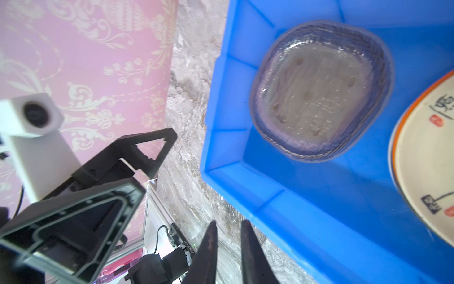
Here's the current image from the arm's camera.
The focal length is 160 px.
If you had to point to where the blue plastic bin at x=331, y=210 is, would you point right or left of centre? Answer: right
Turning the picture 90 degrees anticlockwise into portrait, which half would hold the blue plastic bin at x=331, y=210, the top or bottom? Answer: top
